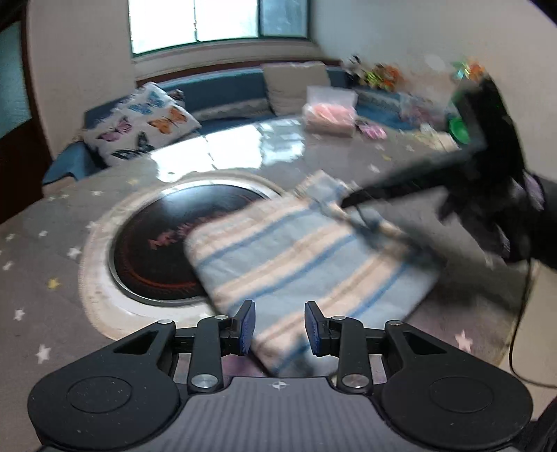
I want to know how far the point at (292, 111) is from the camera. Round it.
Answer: Approximately 183 cm
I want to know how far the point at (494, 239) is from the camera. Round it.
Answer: Approximately 18 cm
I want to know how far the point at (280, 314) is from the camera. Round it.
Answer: Approximately 20 cm
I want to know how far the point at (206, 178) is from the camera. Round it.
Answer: Approximately 41 cm
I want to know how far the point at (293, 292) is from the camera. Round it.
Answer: Approximately 22 cm
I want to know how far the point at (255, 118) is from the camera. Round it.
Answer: Approximately 178 cm
